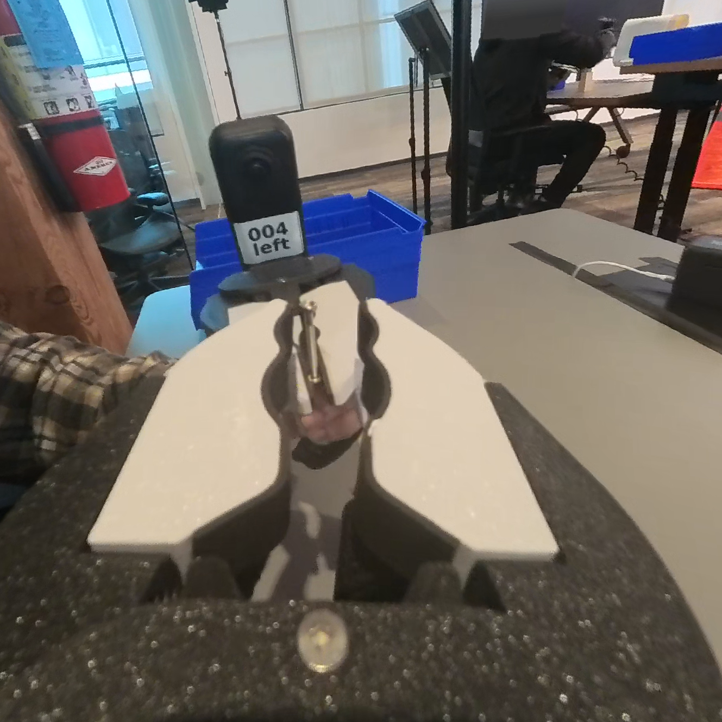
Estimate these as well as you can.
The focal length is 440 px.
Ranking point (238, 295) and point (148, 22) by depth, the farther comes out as point (148, 22).
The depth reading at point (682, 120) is 15.9 feet.
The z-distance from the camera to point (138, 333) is 1.9 feet.
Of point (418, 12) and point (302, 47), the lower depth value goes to point (418, 12).
